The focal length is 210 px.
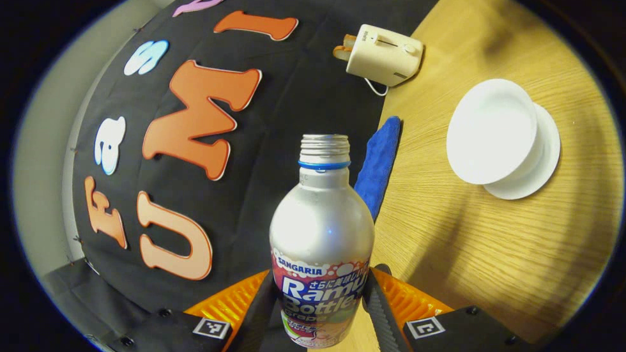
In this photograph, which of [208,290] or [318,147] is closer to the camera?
[318,147]

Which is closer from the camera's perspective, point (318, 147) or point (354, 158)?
point (318, 147)

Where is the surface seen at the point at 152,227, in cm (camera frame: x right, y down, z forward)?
(-48.9, 16.6, 46.5)

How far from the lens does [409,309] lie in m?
0.076

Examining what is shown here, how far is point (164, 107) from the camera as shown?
0.469 meters

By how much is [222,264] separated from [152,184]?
336 mm

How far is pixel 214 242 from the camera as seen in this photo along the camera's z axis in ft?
1.602

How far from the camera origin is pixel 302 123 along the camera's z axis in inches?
20.80

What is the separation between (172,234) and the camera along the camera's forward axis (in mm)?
472

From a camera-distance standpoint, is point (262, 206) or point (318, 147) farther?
point (262, 206)

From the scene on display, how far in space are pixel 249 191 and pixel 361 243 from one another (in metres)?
0.449

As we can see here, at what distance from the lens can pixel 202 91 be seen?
475 mm

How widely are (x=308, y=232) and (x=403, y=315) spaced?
0.071m

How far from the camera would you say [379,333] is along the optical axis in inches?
2.83

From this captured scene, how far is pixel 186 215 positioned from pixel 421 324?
58.1cm

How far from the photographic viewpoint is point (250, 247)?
19.79 inches

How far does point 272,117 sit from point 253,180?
192 mm

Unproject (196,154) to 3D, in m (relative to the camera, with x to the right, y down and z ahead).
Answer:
(-0.307, -0.068, 0.478)

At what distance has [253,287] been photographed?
0.352 feet

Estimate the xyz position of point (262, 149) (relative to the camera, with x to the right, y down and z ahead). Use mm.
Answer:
(-128, -77, 510)

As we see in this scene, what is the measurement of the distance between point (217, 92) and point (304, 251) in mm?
558
